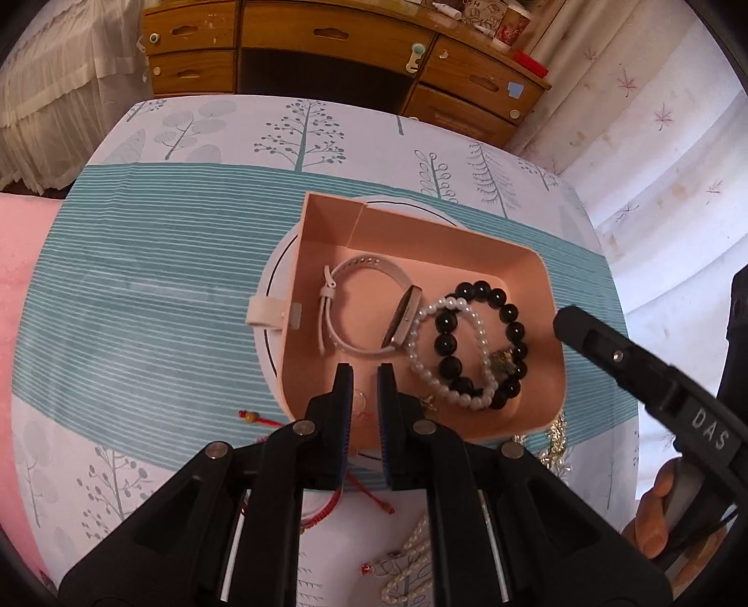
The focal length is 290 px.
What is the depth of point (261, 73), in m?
0.593
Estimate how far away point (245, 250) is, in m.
0.181
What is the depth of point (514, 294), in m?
0.212
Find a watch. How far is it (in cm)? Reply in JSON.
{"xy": [409, 304], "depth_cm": 16.7}
